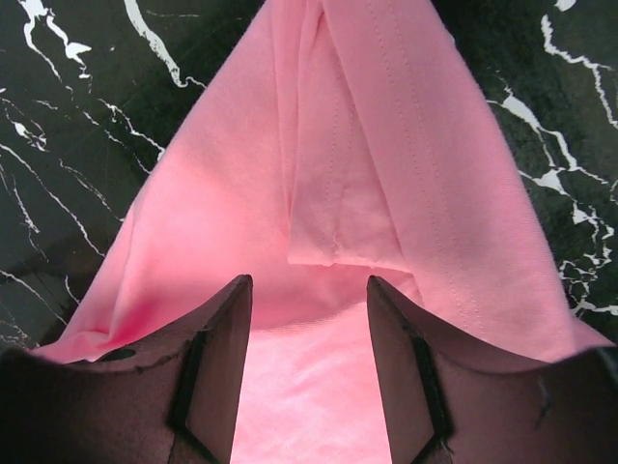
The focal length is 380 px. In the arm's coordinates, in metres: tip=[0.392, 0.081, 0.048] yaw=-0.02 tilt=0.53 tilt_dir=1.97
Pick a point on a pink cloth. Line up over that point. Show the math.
Pink cloth: pixel (340, 157)
Where the gripper would land: (321, 260)
Error right in the image ≈ 0.008 m
Error up in the image ≈ 0.046 m
Image right, in the arm's axes = (cos(yaw), sin(yaw)) = (cos(-0.02), sin(-0.02)) = (1.000, -0.020)
Image up, in the arm's axes = (-sin(yaw), cos(yaw)) = (0.020, 1.000)
Move = error right * image right + error up * image up = 0.008 * (1.000, -0.020) + 0.046 * (0.020, 1.000) = (0.009, 0.046) m
Goal = tip + move = (0.392, 0.081) + (0.009, 0.046) = (0.401, 0.127) m
Distance to move = sqrt(0.009^2 + 0.046^2) = 0.047 m
Already lined up (within 0.02 m)? 0.047 >= 0.02, so no
